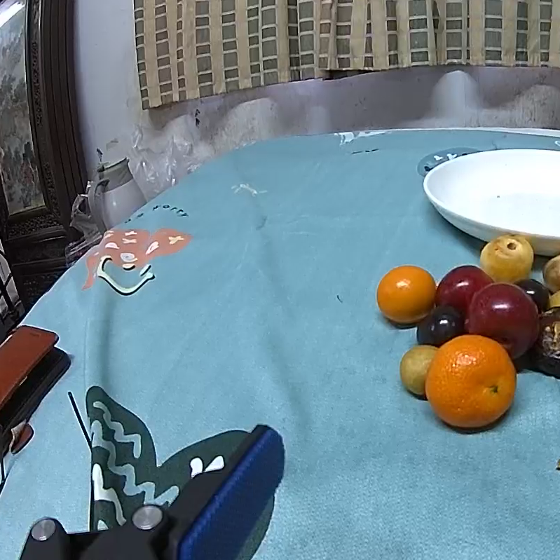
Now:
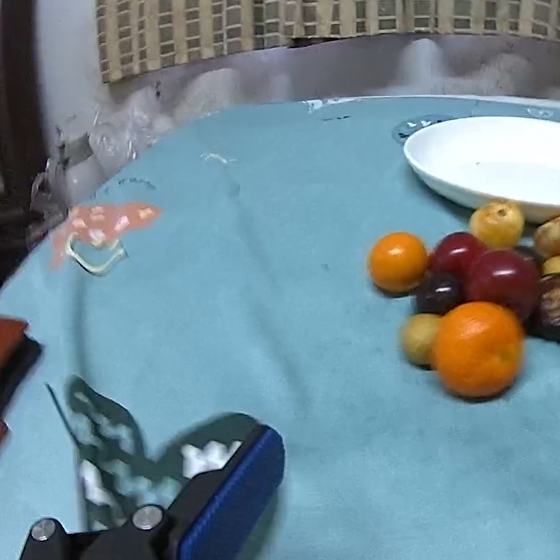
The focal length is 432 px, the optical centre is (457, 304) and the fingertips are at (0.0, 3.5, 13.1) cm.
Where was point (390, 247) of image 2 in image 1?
[398, 279]
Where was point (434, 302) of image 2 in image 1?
[437, 334]
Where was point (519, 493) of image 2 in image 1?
[501, 523]
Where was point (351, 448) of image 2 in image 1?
[344, 472]
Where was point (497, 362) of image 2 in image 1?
[487, 395]
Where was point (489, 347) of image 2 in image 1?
[480, 379]
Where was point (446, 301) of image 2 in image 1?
[448, 334]
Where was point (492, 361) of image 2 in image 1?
[482, 393]
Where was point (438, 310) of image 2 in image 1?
[437, 342]
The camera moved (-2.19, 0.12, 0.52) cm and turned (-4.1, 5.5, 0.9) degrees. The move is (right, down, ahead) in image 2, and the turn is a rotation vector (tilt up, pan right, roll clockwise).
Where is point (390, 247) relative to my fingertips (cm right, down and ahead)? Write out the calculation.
In image 1: (398, 279)
Lens distortion: small
Corrected for the turn = (398, 279) rotated by (4.1, -5.5, -0.9) degrees = (354, 248)
Parallax in x = 354 − 390 = -36 px
Pixels from centre = 354 − 457 = -103 px
Depth = (focal length × move right − pixels from centre × move ahead) / parallax = (432 × (-2.19) − (-103) × 0.52) / (-36) = (-946.08 − (-53.56)) / (-36) = -892.52 / (-36) = 24.8 cm
Right of the camera = (x − centre x) × depth / focal length = (390 − 457) × 24.8 / 432 = -3.8 cm
Down from the camera = (y − centre y) × depth / focal length = (247 − 304) × 24.8 / 432 = -3.3 cm
From the fingertips = (right, down, depth) − fingertips = (-3.8, -3.3, 24.8) − (0.0, 3.5, 13.1) = (-3.8, -6.8, 11.7) cm
Would closing now pinch that exact spot? no
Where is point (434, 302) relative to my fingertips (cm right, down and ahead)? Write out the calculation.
In image 1: (437, 334)
Lens distortion: small
Corrected for the turn = (437, 334) rotated by (4.1, -5.5, -0.9) degrees = (395, 304)
Parallax in x = 395 − 434 = -39 px
Pixels from centre = 395 − 457 = -62 px
Depth = (focal length × move right − pixels from centre × move ahead) / parallax = (432 × (-2.19) − (-62) × 0.52) / (-39) = (-946.08 − (-32.24)) / (-39) = -913.84 / (-39) = 23.4 cm
Right of the camera = (x − centre x) × depth / focal length = (434 − 457) × 23.4 / 432 = -1.2 cm
Down from the camera = (y − centre y) × depth / focal length = (302 − 304) × 23.4 / 432 = -0.1 cm
From the fingertips = (right, down, depth) − fingertips = (-1.2, -0.1, 23.4) − (0.0, 3.5, 13.1) = (-1.2, -3.6, 10.3) cm
Would closing now pinch that exact spot? no
